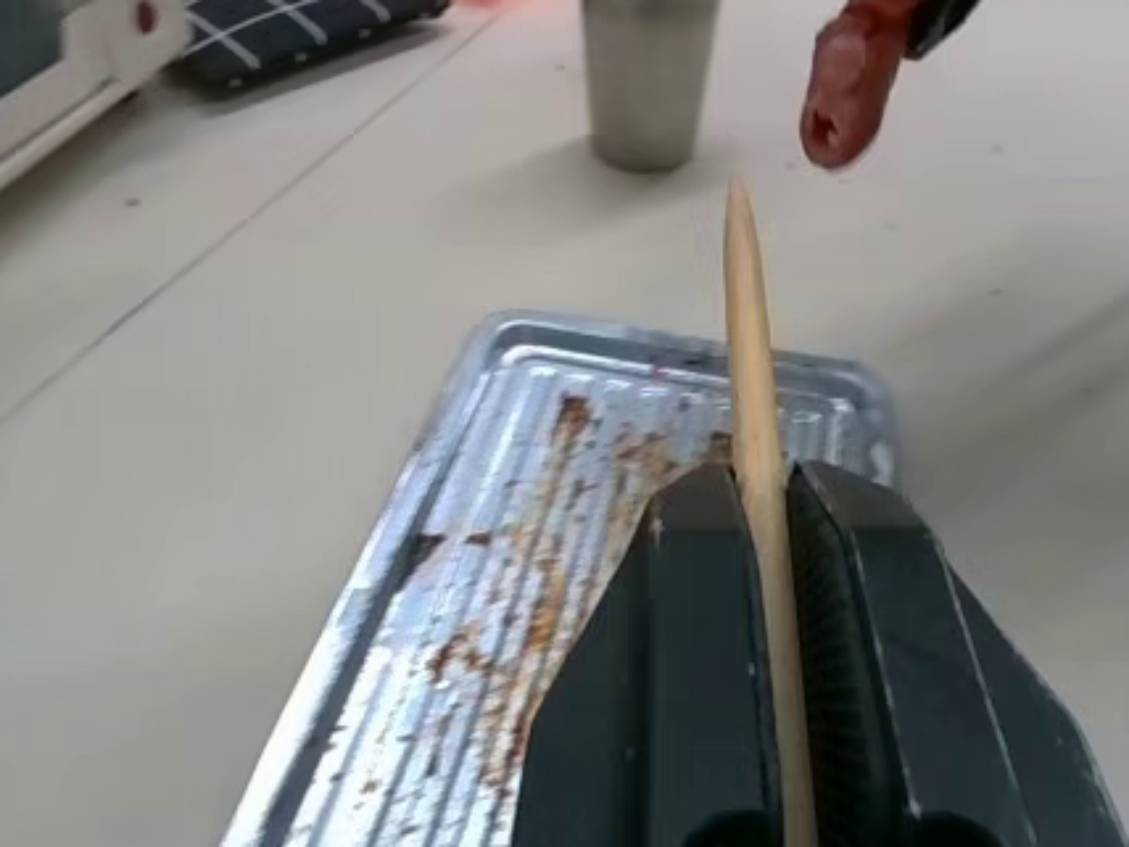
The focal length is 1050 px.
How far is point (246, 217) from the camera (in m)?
0.404
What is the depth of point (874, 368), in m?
0.355
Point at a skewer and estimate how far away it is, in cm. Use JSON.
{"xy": [745, 352], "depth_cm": 11.6}
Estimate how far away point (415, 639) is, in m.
0.256
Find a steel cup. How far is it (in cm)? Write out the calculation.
Pixel: (652, 46)
Endpoints: (584, 51), (710, 51)
Apparent span = 710 - 584 = 126 px
Actual span ≈ 5.2 cm
Distance = focal length * actual span / apparent span = 1050 * 5.2 / 126 = 43.3 cm
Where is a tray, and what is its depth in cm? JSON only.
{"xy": [418, 668], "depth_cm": 24.9}
